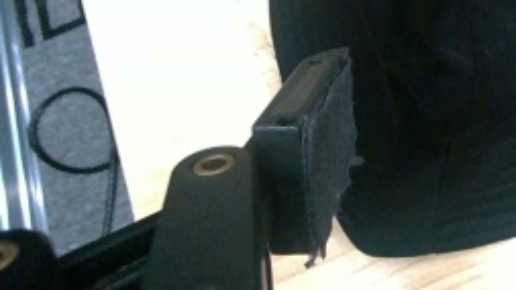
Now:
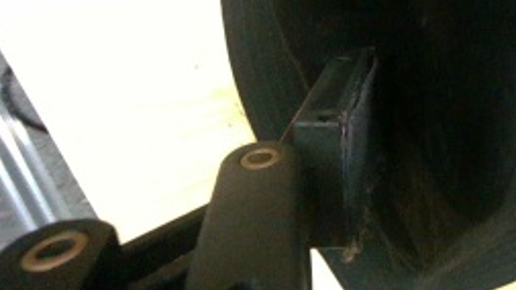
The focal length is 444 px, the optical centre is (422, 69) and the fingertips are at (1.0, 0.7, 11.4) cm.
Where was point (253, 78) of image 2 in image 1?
[285, 19]
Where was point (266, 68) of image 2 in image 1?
[297, 14]
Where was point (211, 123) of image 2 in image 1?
[239, 53]
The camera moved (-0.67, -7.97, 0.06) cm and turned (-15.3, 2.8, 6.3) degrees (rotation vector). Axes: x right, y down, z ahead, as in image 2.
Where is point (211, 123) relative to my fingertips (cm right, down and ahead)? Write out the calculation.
In image 1: (239, 53)
Lens distortion: small
With the camera's turn undone = (239, 53) rotated by (15.3, -2.8, -6.3) degrees = (197, -48)
Shift in y = -48 - 123 = -171 px
Pixels from centre = -48 - 69 = -117 px
Depth = (focal length × move down - pixels from centre × move ahead) / shift = (444 × (-7.97) - (-117) × 0.06) / (-171) = (-3538.68 - (-7.02)) / (-171) = -3531.66 / (-171) = 20.7 cm
Right of the camera = (x - centre x) × depth / focal length = (211 - 422) × 20.7 / 444 = -9.8 cm
Down from the camera = (y - centre y) × depth / focal length = (123 - 69) × 20.7 / 444 = 2.5 cm
Offset = (right, down, depth) - fingertips = (-9.8, 2.5, 20.7) - (1.0, 0.7, 11.4) = (-10.8, 1.8, 9.3) cm
Between the fingers? no
